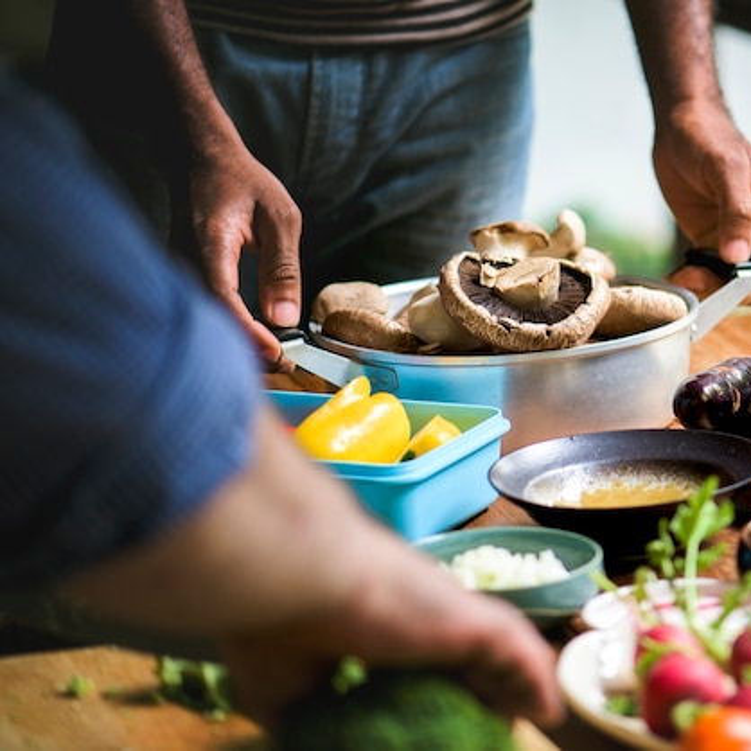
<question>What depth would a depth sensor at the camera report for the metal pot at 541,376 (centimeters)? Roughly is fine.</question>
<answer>136 centimeters</answer>
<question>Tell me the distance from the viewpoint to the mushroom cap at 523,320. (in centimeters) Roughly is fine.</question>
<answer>137 centimeters</answer>
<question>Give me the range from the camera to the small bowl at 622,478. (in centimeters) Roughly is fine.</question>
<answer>130 centimeters</answer>
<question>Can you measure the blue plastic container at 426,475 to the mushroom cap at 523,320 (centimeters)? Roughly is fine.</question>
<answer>17 centimeters</answer>
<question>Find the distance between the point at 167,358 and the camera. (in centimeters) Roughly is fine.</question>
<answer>85 centimeters</answer>
